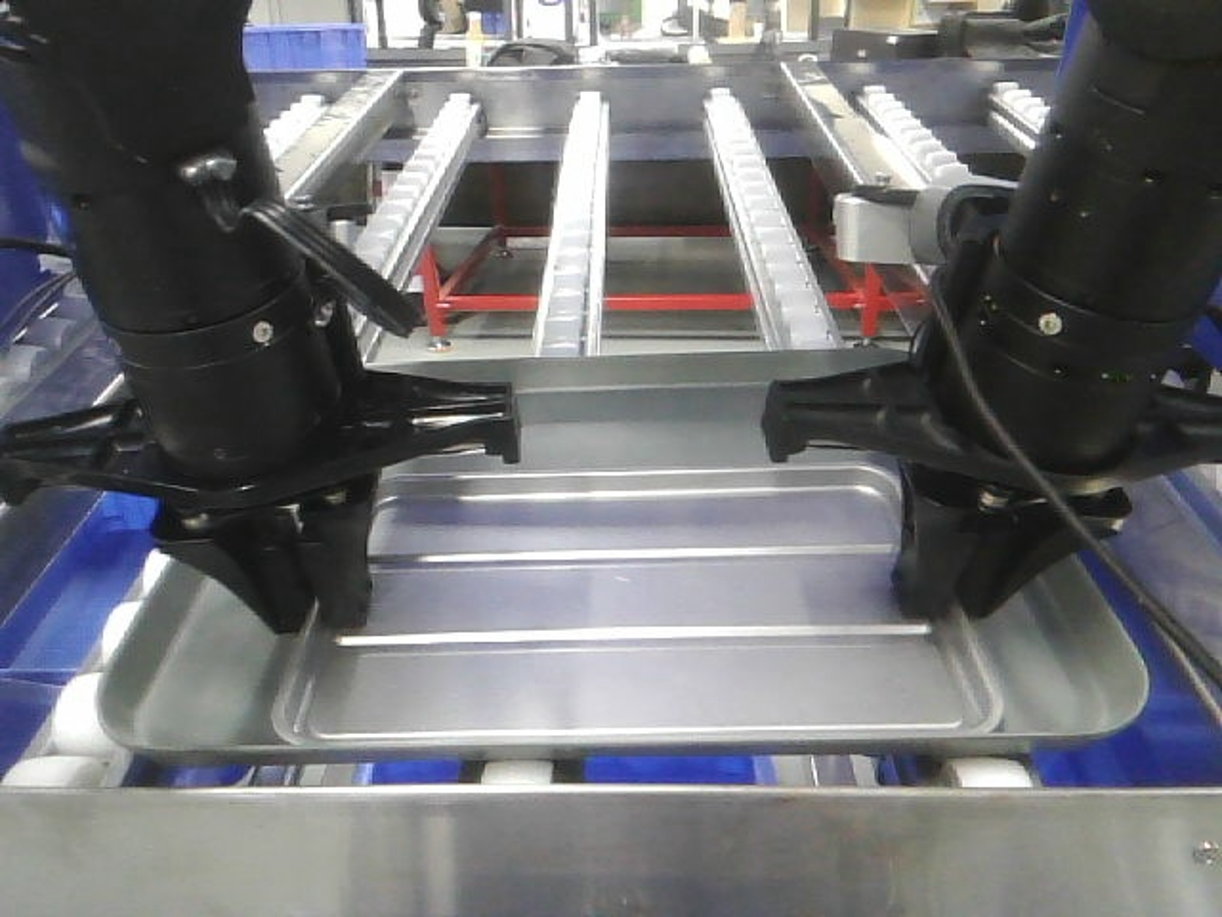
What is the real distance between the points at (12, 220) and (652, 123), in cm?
73.0
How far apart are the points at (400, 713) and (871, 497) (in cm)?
21.6
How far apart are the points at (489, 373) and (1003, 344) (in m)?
0.290
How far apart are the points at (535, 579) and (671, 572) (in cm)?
5.3
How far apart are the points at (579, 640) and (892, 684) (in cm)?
11.0
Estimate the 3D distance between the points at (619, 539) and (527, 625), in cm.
6.2
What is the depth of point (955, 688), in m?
0.319
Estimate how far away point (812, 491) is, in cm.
41.2
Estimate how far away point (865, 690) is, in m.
0.319
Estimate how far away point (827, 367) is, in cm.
49.3
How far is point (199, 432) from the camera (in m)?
0.263
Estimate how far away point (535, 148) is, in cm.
110.1
